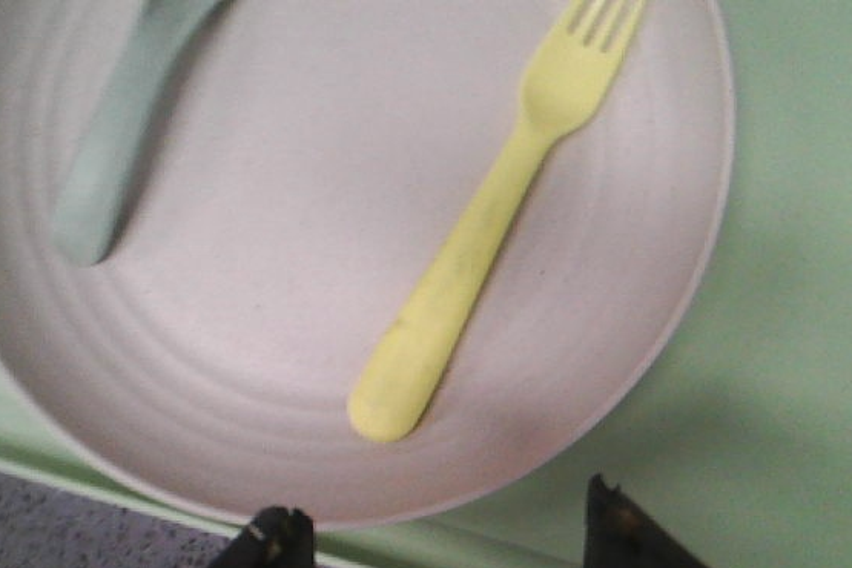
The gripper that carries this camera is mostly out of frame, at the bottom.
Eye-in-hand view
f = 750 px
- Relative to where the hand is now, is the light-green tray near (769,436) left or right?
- right
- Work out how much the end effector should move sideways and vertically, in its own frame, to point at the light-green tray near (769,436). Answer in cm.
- right: 10.4 centimeters and down: 3.9 centimeters
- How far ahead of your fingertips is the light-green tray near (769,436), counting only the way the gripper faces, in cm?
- 11.9 centimeters
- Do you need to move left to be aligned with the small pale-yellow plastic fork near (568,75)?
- no
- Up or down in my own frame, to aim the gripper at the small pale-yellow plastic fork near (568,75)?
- up
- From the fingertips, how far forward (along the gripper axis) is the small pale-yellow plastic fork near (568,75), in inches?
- 6.2 inches
